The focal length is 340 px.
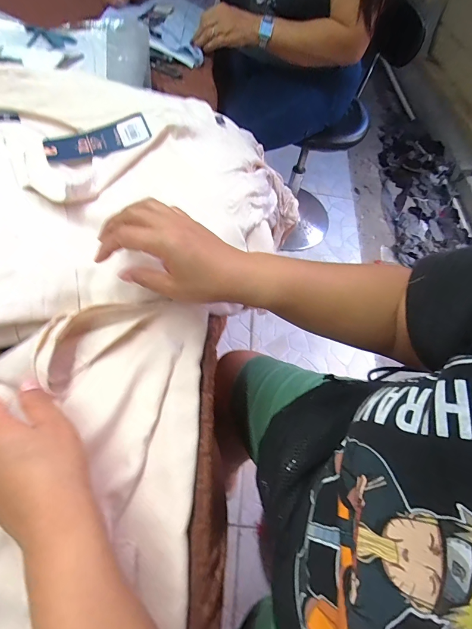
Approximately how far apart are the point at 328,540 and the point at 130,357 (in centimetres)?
23.8

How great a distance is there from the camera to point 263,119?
43.88 inches

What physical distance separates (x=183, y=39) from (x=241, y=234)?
0.60 m

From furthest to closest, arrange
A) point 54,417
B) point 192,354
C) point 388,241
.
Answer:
point 388,241, point 192,354, point 54,417

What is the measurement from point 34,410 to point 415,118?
2.47 m

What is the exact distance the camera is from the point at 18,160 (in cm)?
36.0

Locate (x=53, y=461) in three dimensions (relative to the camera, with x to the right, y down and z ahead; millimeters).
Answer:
(-117, 94, 219)

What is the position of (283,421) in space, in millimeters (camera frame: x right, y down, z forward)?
(58, 130, 414)

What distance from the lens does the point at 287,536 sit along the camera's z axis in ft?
1.14

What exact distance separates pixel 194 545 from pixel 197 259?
239 millimetres

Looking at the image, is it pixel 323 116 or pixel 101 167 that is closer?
pixel 101 167

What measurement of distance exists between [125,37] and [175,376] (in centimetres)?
58.7

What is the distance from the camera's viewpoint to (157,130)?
0.40 metres

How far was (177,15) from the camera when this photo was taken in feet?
2.47

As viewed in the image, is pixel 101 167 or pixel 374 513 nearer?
pixel 374 513

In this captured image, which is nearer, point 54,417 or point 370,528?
point 370,528

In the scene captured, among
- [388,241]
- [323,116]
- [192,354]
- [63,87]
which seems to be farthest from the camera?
[388,241]

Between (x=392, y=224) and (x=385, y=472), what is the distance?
154.5cm

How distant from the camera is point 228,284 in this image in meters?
0.29

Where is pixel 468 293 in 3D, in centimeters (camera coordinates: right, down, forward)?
(15.4, -1.4, 22.1)

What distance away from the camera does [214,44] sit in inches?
27.72

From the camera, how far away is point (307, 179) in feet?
5.17

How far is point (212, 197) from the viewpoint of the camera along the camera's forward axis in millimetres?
392
